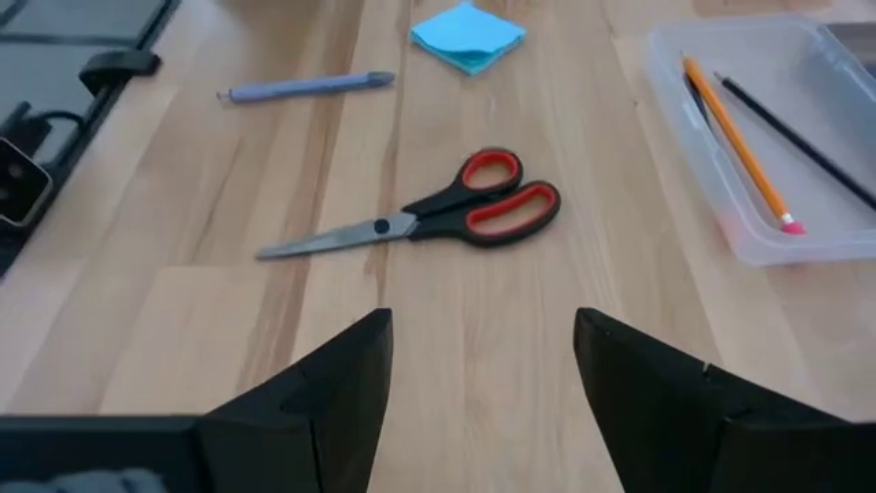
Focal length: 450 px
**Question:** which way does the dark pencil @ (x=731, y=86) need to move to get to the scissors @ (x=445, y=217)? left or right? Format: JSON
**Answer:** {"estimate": "left"}

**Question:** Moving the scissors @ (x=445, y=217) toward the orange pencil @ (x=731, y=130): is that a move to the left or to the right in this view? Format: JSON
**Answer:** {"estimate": "right"}

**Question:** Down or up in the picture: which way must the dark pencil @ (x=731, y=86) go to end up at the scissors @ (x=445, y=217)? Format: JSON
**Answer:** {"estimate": "down"}

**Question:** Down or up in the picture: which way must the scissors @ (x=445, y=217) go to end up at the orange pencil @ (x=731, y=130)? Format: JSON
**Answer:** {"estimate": "up"}

